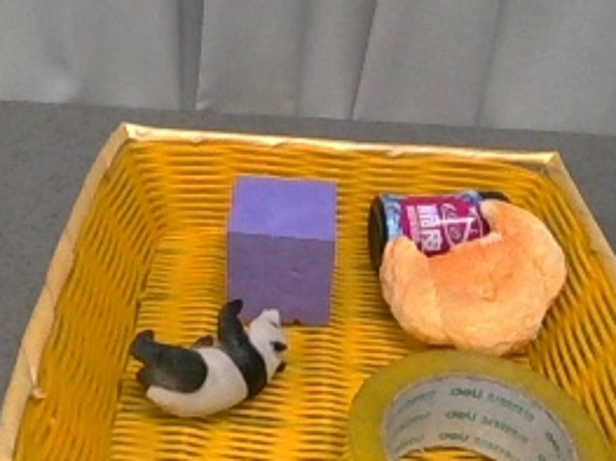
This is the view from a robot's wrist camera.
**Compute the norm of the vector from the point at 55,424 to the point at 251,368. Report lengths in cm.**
10.6 centimetres

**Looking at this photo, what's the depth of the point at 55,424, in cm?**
38.4 centimetres

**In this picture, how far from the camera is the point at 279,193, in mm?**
514 millimetres

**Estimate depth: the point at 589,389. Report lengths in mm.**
465 millimetres

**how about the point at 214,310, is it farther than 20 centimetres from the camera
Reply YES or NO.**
YES

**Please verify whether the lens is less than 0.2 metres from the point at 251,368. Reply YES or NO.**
NO

